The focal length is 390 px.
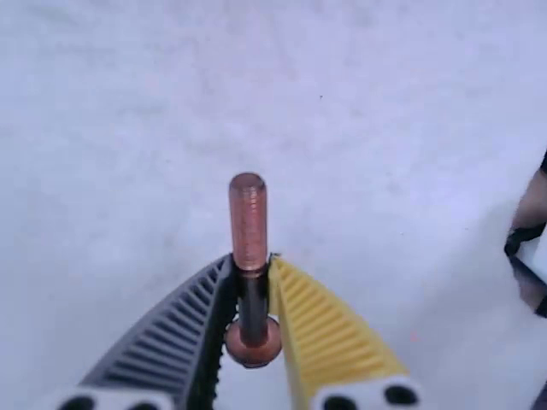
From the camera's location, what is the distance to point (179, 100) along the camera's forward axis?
159 mm

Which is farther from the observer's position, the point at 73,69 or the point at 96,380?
the point at 73,69

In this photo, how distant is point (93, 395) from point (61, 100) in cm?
12.1

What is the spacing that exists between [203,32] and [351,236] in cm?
11.8

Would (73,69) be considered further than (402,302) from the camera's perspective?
No

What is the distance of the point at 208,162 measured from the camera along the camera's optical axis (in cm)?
17.2

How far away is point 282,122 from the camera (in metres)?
0.17

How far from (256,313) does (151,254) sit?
0.08 m

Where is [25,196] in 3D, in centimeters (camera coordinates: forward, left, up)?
(16.5, 10.6, 0.4)

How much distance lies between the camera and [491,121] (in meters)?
0.19

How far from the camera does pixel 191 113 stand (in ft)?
0.53

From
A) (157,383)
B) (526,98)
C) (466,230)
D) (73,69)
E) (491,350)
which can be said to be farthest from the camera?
(491,350)

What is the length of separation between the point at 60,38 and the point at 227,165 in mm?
79

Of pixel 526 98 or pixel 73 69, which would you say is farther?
pixel 526 98

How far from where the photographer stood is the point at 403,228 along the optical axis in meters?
0.20

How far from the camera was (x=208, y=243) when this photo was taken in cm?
18.8

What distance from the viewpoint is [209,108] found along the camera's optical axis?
0.16 meters

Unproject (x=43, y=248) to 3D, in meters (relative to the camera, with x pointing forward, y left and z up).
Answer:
(0.176, 0.105, -0.019)

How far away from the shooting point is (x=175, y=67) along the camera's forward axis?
15.4cm

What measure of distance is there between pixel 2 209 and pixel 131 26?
0.10 meters

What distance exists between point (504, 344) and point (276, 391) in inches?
5.97

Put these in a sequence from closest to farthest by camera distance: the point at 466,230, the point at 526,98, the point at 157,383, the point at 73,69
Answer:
1. the point at 157,383
2. the point at 73,69
3. the point at 526,98
4. the point at 466,230

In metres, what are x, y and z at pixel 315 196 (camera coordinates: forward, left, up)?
(0.187, -0.020, 0.005)
